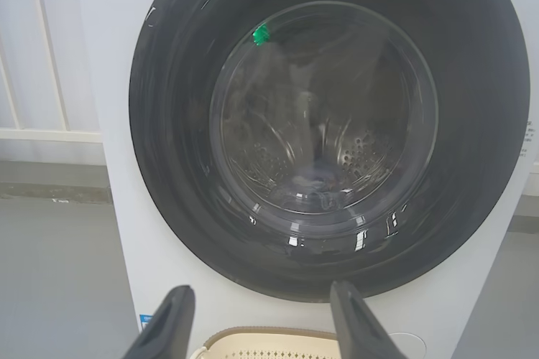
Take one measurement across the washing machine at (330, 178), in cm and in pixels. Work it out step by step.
Real size ≈ 54.1 cm
Opposite edges: (110, 178), (526, 178)
Size in pixels = 526 - 110 = 416 px
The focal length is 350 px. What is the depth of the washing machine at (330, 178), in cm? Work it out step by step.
Distance = focal length * real size / size in pixels = 350 * 54.1 / 416 = 45.5 cm
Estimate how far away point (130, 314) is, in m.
0.736
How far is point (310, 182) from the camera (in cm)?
50.4
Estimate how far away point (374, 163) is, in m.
0.477
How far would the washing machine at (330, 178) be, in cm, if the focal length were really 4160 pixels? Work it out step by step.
Distance = focal length * real size / size in pixels = 4160 * 54.1 / 416 = 541.0 cm
